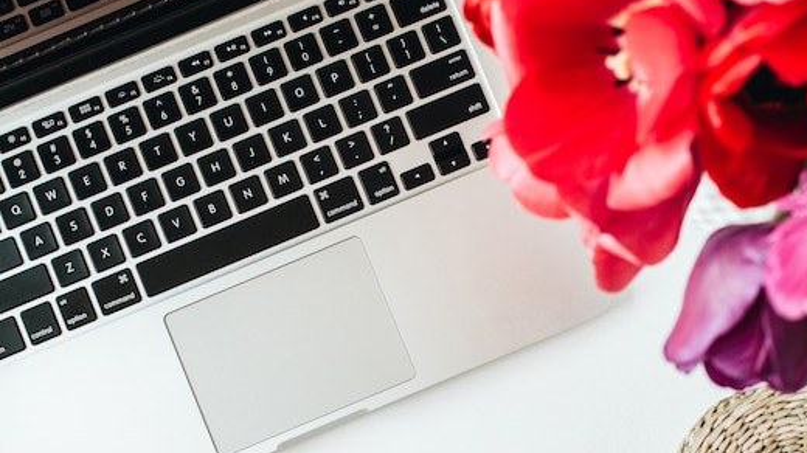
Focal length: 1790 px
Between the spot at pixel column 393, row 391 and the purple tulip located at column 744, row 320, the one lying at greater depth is the spot at pixel column 393, row 391.
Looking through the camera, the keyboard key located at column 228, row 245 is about 873 millimeters away.
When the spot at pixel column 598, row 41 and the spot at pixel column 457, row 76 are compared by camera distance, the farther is the spot at pixel column 457, row 76.
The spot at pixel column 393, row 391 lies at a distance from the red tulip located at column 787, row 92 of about 331 millimeters.
